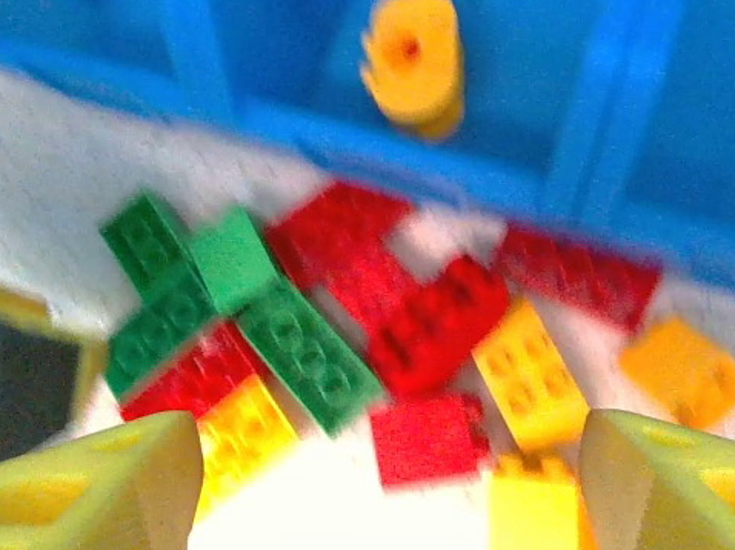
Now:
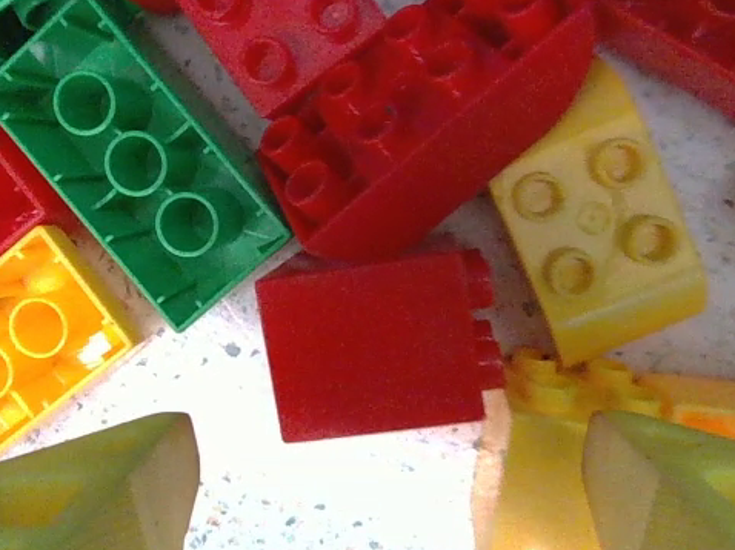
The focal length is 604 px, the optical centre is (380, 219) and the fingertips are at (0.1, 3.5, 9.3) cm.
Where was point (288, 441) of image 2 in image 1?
[385, 490]
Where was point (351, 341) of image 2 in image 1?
[413, 436]
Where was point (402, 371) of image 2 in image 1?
[438, 452]
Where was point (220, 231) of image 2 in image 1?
[348, 387]
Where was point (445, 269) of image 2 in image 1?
[455, 403]
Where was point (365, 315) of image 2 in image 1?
[418, 424]
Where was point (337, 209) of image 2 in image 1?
[401, 373]
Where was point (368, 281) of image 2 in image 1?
[420, 409]
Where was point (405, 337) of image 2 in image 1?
[439, 435]
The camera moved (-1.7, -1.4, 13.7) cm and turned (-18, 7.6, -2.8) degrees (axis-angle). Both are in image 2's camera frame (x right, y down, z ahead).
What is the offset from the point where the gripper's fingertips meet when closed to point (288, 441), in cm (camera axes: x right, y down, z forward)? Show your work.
Same point in image 1: (385, 490)
Lens distortion: small
Without the rotation = (385, 490) rotated by (18, -7.6, 2.8) degrees = (299, 283)
Shift in y = 283 - 441 = -158 px
Pixels from centre = 283 - 219 = 64 px
Depth = (focal length × move down - pixels from centre × move ahead) / shift = (604 × (-1.4) - 64 × 13.7) / (-158) = (-845.6 - 876.8) / (-158) = -1722.4 / (-158) = 10.9 cm
Right of the camera = (x - centre x) × depth / focal length = (288 - 380) × 10.9 / 604 = -1.7 cm
Down from the camera = (y - centre y) × depth / focal length = (441 - 219) × 10.9 / 604 = 4.0 cm
From the fingertips = (right, down, depth) - fingertips = (-1.7, 4.0, 10.9) - (0.1, 3.5, 9.3) = (-1.8, 0.5, 1.6) cm
Is that point where the fingertips would close? maybe
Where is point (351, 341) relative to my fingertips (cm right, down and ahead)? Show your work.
Same point in image 1: (413, 436)
Lens distortion: small
Without the rotation = (413, 436) rotated by (18, -7.6, 2.8) degrees = (327, 237)
Shift in y = 237 - 341 = -104 px
Pixels from centre = 237 - 219 = 18 px
Depth = (focal length × move down - pixels from centre × move ahead) / shift = (604 × (-1.4) - 18 × 13.7) / (-104) = (-845.6 - 246.6) / (-104) = -1092.2 / (-104) = 10.5 cm
Right of the camera = (x - centre x) × depth / focal length = (351 - 380) × 10.5 / 604 = -0.5 cm
Down from the camera = (y - centre y) × depth / focal length = (341 - 219) × 10.5 / 604 = 2.1 cm
From the fingertips = (right, down, depth) - fingertips = (-0.5, 2.1, 10.5) - (0.1, 3.5, 9.3) = (-0.6, -1.4, 1.2) cm
Is that point where the fingertips would close? no
